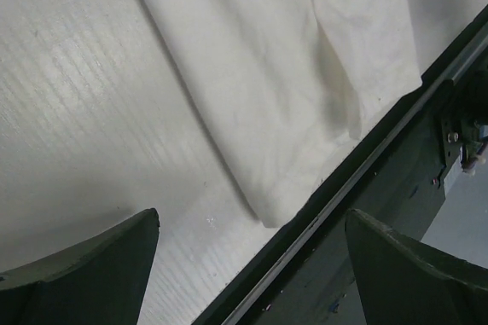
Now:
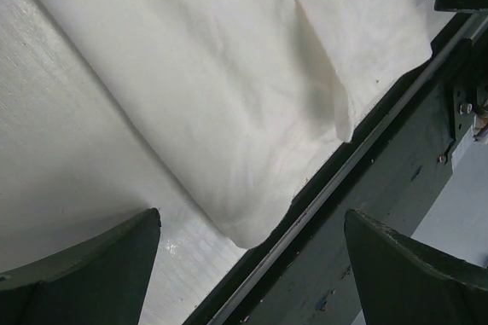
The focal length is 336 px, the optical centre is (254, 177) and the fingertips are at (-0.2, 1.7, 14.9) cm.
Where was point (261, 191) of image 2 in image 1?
[288, 177]
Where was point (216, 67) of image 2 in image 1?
[258, 68]
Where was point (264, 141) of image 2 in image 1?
[291, 135]
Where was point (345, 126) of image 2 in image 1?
[357, 126]
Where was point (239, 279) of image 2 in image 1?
[262, 267]
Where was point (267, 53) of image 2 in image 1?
[296, 62]
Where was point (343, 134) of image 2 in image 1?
[355, 133]
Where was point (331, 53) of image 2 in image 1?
[345, 67]
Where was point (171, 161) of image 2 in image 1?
[219, 138]
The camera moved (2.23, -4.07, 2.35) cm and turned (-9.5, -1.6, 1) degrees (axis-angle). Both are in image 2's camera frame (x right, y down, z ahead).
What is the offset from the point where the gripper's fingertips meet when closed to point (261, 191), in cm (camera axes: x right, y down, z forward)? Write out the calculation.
In image 1: (288, 177)
Lens distortion: small
Corrected for the turn = (288, 177) rotated by (9.5, 1.6, -1) degrees = (298, 120)
Parallax in y = 120 - 191 = -71 px
Pixels from centre = 120 - 177 = -57 px
Depth = (focal length * move down - pixels from centre * move ahead) / parallax = (336 * (-4.07) - (-57) * 2.35) / (-71) = (-1367.52 - (-133.95)) / (-71) = -1233.57 / (-71) = 17.4 cm
Right of the camera = (x - centre x) * depth / focal length = (261 - 254) * 17.4 / 336 = 0.4 cm
Down from the camera = (y - centre y) * depth / focal length = (191 - 177) * 17.4 / 336 = 0.7 cm
From the fingertips = (right, down, depth) - fingertips = (0.4, 0.7, 17.4) - (-0.2, 1.7, 14.9) = (0.6, -1.0, 2.5) cm
Between the fingers? no
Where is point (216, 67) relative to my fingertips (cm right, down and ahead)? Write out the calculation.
In image 1: (258, 68)
Lens distortion: small
Corrected for the turn = (258, 68) rotated by (9.5, 1.6, -1) degrees = (265, 2)
Parallax in y = 2 - 67 = -65 px
Pixels from centre = 2 - 177 = -175 px
Depth = (focal length * move down - pixels from centre * move ahead) / parallax = (336 * (-4.07) - (-175) * 2.35) / (-65) = (-1367.52 - (-411.25)) / (-65) = -956.27 / (-65) = 14.7 cm
Right of the camera = (x - centre x) * depth / focal length = (216 - 254) * 14.7 / 336 = -1.7 cm
Down from the camera = (y - centre y) * depth / focal length = (67 - 177) * 14.7 / 336 = -4.8 cm
From the fingertips = (right, down, depth) - fingertips = (-1.7, -4.8, 14.7) - (-0.2, 1.7, 14.9) = (-1.5, -6.5, -0.2) cm
Between the fingers? no
